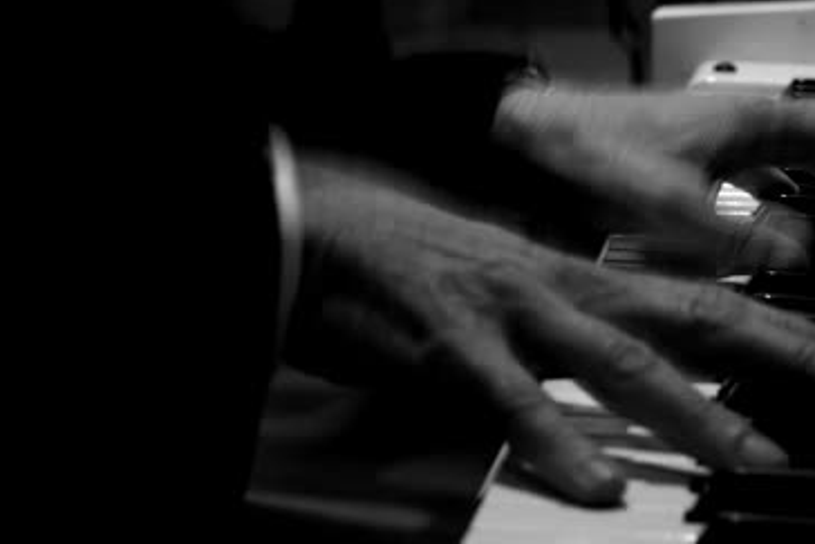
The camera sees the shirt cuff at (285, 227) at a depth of 73.2 centimetres.
